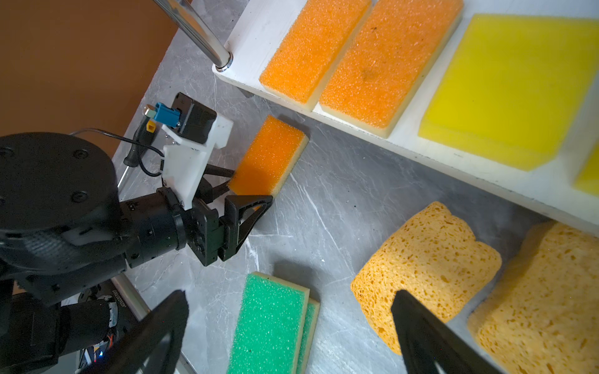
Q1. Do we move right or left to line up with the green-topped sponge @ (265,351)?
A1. Left

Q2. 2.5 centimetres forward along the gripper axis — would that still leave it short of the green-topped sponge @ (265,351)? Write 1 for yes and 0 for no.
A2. 1

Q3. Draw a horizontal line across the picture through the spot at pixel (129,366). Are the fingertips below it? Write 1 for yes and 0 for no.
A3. 0

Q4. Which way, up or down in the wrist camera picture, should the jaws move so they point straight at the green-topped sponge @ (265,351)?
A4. Down

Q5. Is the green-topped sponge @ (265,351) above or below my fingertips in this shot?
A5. Below

